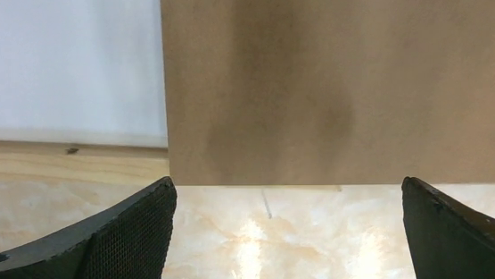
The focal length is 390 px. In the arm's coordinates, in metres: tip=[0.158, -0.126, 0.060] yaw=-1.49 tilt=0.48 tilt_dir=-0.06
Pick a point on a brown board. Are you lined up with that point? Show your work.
Brown board: pixel (431, 52)
Spot straight below the gripper: (282, 144)
Gap right in the picture ≈ 0.069 m
Gap up in the picture ≈ 0.044 m
Picture right, in the arm's axes = (cos(yaw), sin(yaw)) = (cos(-1.49), sin(-1.49)) = (0.081, -0.997)
Picture up, in the arm's axes = (-sin(yaw), cos(yaw)) = (0.997, 0.081)
Move = gap right * picture right + gap up * picture up = 0.069 * (0.081, -0.997) + 0.044 * (0.997, 0.081) = (0.049, -0.065) m
Goal = tip + move = (0.158, -0.126) + (0.049, -0.065) = (0.207, -0.191) m
Length of the move = sqrt(0.049^2 + (-0.065)^2) = 0.081 m
Lined up (within 0.02 m)? 0.081 >= 0.02, so no
